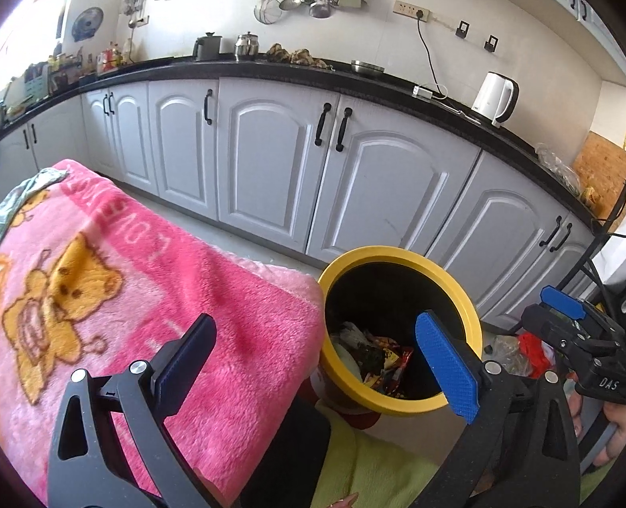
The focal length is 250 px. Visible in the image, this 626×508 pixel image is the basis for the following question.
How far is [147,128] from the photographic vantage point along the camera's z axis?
2.587 ft

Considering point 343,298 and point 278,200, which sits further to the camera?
point 278,200

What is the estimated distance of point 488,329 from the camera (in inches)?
33.98

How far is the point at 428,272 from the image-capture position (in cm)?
39.7

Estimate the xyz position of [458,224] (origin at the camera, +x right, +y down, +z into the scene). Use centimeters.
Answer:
(43.6, -8.7, 64.0)

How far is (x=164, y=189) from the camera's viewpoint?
0.999 m

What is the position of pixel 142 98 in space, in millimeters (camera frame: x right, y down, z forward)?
(-727, -658, 693)

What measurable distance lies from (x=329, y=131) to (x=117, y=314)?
629mm

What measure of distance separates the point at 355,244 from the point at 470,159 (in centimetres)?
46.9

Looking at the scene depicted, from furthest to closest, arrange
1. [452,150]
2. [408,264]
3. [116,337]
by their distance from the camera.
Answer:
[452,150], [408,264], [116,337]

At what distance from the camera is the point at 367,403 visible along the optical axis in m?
0.228

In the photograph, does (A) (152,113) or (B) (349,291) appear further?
(A) (152,113)

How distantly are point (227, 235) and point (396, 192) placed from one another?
0.763 metres

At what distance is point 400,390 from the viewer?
0.417m

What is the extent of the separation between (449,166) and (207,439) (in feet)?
2.331

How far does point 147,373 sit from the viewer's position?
0.201 ft

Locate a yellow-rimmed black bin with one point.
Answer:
[468,310]

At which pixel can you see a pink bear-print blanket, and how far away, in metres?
(113, 306), 0.190 metres

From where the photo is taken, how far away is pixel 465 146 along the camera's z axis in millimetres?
494
